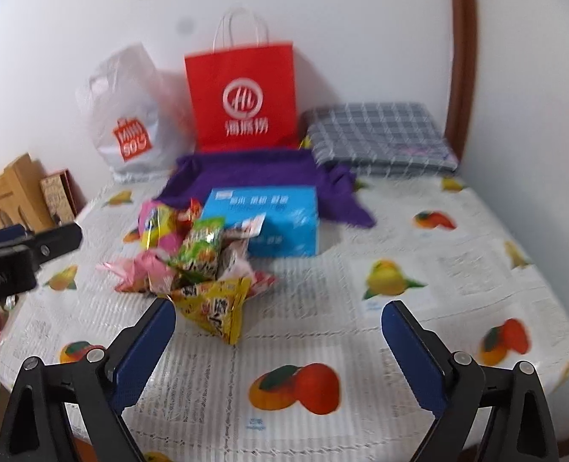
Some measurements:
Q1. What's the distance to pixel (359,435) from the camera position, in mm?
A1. around 167 mm

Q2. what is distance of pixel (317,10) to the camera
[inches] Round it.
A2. around 18 in

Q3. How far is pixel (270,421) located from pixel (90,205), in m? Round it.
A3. around 0.59 m

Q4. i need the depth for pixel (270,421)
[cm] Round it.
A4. around 18 cm

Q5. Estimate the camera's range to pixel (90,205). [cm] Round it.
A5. around 50 cm

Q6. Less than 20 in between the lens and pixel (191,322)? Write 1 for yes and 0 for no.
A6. 1

